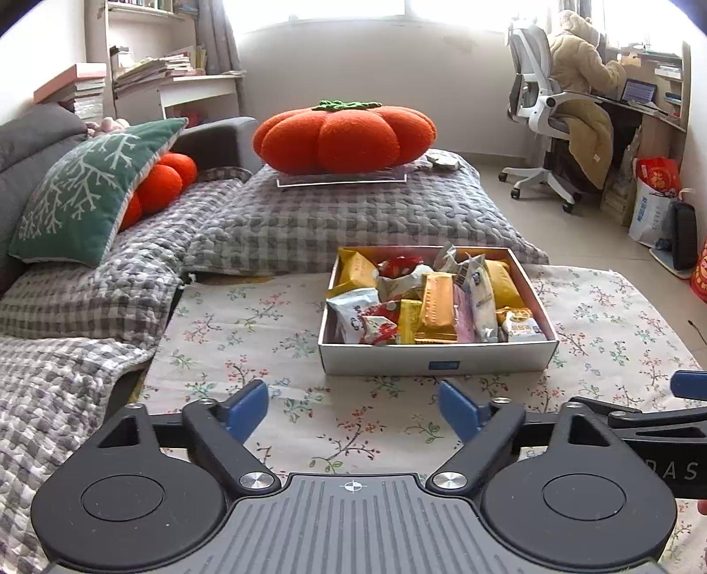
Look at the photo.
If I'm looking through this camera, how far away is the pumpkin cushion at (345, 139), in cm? around 48.7 centimeters
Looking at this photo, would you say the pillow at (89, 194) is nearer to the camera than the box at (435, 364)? no
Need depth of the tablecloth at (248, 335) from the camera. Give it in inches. around 15.3 inches
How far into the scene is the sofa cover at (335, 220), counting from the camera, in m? around 0.481 meters
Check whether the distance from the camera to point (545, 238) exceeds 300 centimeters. no
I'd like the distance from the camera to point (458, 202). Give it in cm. around 51.1 centimeters
